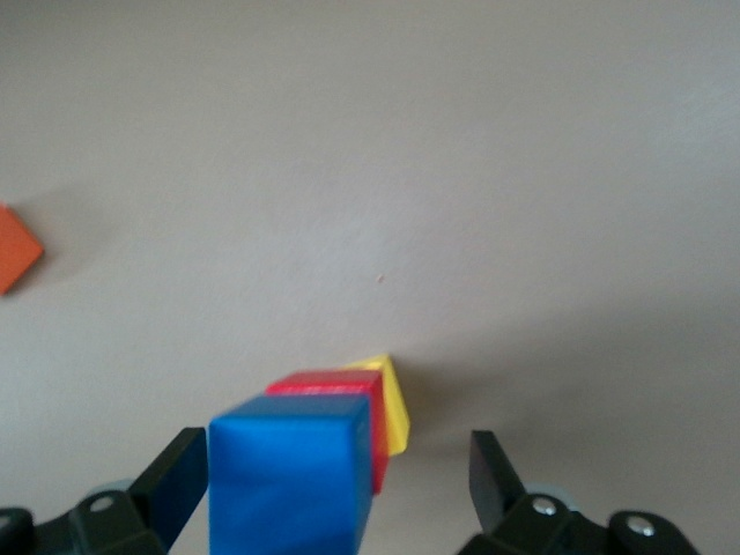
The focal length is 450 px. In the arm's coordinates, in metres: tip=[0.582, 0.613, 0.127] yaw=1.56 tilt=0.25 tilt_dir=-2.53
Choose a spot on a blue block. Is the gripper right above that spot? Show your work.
Blue block: pixel (295, 474)
Going straight down, the gripper lands at: (343, 442)
Gap right in the picture ≈ -0.010 m
Gap up in the picture ≈ -0.003 m
Picture right, in the arm's axes = (cos(yaw), sin(yaw)) = (cos(1.56), sin(1.56)) = (0.011, 1.000)
Picture up, in the arm's axes = (-sin(yaw), cos(yaw)) = (-1.000, 0.011)
Move = gap right × picture right + gap up × picture up = -0.010 × (0.011, 1.000) + (-0.003) × (-1.000, 0.011) = (0.003, -0.010) m
Target = tip + move = (0.582, 0.613) + (0.003, -0.010) = (0.585, 0.603) m
Distance to move = √(0.003² + (-0.010)²) = 0.010 m
Lined up (within 0.02 m)? 0.010 < 0.02, so yes
